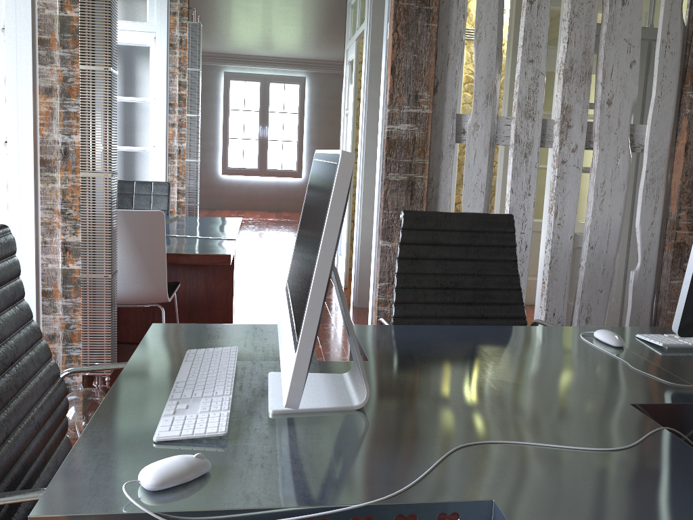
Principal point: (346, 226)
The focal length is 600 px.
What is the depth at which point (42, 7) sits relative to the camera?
2214 mm

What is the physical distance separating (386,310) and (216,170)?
9.89 meters

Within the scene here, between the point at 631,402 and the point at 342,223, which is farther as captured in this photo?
the point at 631,402

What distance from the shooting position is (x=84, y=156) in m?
2.28

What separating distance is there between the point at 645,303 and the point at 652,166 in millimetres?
604

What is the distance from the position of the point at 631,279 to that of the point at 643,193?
1.25ft

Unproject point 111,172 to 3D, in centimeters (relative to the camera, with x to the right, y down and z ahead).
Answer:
(-93, -21, 238)

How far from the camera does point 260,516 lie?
0.81 metres

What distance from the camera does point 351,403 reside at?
1140mm

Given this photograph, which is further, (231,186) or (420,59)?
(231,186)

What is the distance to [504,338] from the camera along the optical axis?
5.36 feet

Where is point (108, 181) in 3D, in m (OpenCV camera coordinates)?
(-0.94, -0.18, 2.37)

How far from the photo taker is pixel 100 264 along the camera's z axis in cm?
233

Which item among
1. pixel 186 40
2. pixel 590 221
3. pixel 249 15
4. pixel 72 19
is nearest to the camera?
pixel 72 19

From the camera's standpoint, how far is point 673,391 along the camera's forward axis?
1.30m

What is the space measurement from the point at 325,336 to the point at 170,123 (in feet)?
8.34

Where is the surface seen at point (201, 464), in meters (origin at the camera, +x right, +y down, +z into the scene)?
(-0.21, 0.35, 0.87)

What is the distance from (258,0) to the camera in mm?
7241

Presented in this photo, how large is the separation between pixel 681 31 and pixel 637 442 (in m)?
2.09

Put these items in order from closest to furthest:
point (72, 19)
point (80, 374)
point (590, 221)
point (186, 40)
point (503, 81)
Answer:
point (72, 19)
point (80, 374)
point (590, 221)
point (186, 40)
point (503, 81)

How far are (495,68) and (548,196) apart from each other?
191 centimetres

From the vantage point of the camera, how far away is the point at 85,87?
89.7 inches

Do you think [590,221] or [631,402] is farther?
[590,221]
